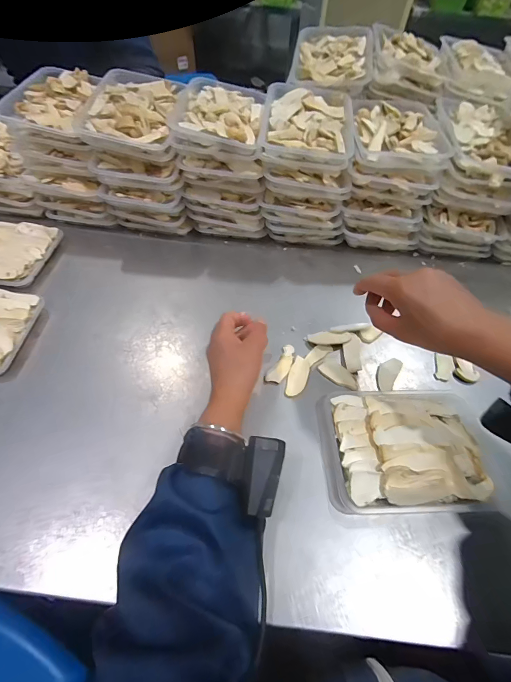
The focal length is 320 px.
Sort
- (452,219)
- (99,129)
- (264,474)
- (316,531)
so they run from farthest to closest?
(452,219), (99,129), (316,531), (264,474)

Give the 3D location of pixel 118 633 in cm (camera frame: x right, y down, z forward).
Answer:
(-9.8, 20.9, 22.9)

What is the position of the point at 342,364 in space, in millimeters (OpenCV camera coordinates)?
(121, 32, 444)

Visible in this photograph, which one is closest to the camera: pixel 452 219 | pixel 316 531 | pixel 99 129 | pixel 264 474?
pixel 264 474

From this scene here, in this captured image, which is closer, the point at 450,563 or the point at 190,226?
the point at 450,563

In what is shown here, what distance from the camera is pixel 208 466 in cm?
30.0

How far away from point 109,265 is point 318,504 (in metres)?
0.483

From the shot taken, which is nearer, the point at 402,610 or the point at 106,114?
the point at 402,610

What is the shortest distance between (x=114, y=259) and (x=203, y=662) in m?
0.534

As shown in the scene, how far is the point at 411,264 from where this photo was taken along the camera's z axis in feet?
1.898

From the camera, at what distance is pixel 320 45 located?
596mm

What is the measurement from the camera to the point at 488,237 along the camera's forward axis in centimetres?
53.3

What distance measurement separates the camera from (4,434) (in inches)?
15.29

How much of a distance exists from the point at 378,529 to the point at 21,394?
0.461m

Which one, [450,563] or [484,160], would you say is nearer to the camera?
[450,563]

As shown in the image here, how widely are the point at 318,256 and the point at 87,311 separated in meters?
0.401

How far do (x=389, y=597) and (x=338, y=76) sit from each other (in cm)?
74.9

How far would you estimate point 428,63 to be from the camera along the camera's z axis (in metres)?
0.587

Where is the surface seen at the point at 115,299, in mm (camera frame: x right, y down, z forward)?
(-225, -67, 514)

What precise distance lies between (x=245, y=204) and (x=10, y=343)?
402 millimetres

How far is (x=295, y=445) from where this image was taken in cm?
37.7

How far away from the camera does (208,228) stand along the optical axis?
58.4 cm

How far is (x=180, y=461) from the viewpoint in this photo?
0.307 metres
